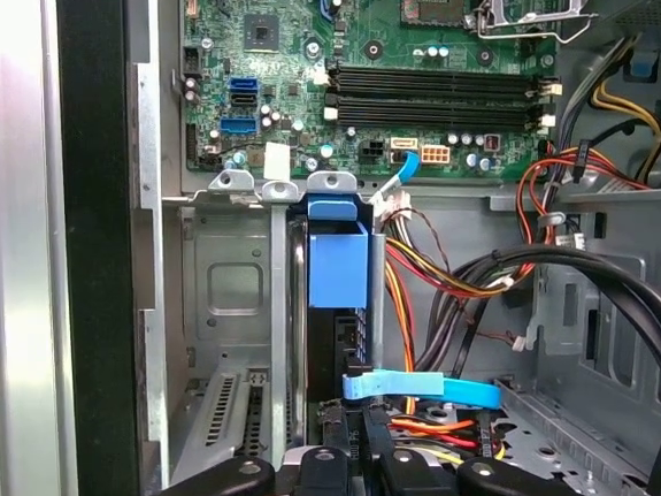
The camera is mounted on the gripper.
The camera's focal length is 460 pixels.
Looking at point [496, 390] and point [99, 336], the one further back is point [496, 390].
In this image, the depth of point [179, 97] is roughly 11.4 in.
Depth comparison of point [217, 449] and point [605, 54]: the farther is point [605, 54].
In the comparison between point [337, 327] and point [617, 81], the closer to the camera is point [337, 327].
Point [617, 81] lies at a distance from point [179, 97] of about 12.2 in.
